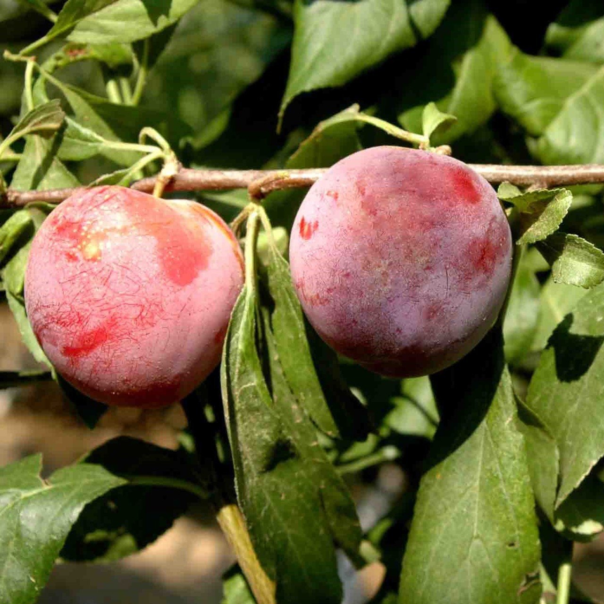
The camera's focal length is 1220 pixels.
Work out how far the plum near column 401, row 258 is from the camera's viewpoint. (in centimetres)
25.7 cm

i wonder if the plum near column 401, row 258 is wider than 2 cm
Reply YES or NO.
YES

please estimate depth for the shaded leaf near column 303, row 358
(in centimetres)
29.7 cm

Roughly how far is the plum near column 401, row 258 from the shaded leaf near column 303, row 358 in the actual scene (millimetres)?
51 mm

